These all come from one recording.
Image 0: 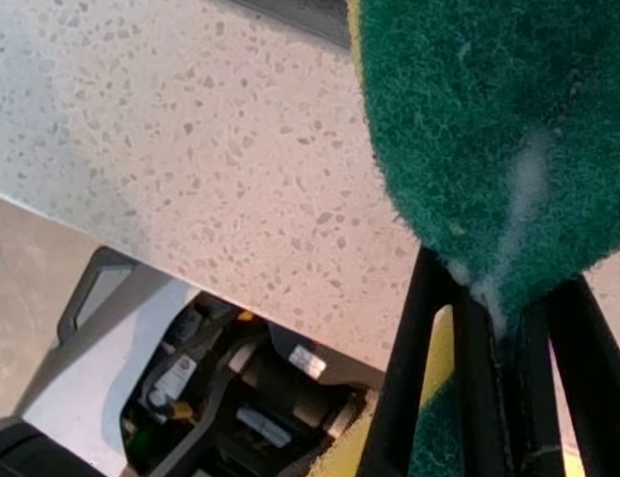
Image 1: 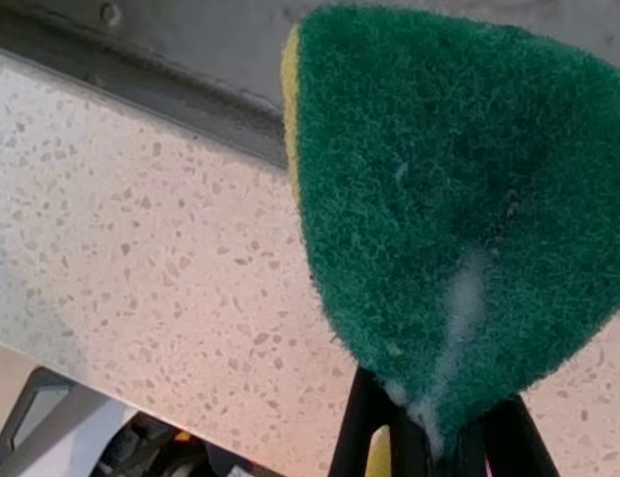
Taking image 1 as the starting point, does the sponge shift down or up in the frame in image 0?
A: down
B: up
B
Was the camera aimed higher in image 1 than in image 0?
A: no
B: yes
B
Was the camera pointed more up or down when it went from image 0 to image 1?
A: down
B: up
B
